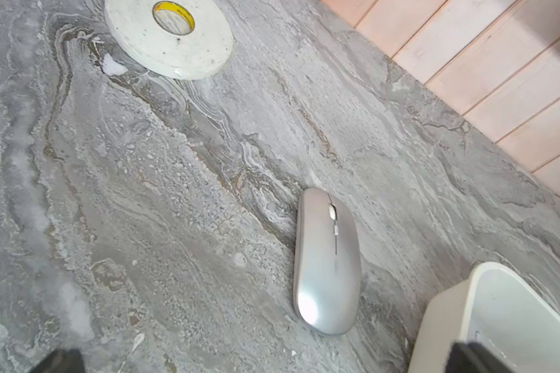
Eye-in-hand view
Physically, the silver mouse is about 0.099 meters in length.
